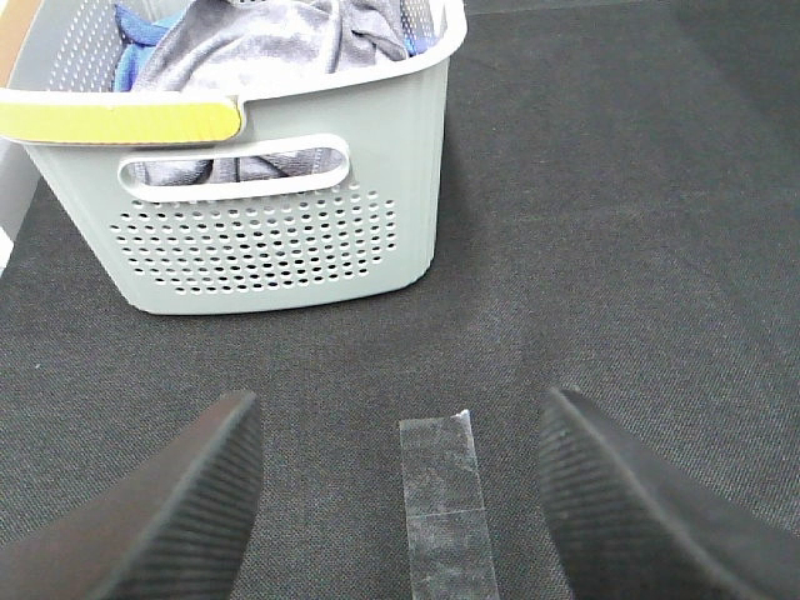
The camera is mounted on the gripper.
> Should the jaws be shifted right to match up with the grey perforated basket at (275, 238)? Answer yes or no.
no
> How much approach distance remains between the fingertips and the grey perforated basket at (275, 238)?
Approximately 253 millimeters.
